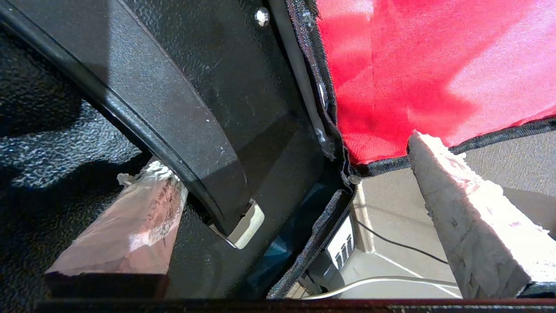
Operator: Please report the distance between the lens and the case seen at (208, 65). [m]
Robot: About 0.13 m.
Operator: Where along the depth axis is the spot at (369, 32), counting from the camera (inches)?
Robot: About 6 in.
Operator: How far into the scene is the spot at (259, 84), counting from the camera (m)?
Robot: About 0.15 m.
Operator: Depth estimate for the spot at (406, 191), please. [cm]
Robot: About 41 cm.
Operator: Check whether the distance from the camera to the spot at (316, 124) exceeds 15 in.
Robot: No.
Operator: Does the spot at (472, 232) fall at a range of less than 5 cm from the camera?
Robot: No.
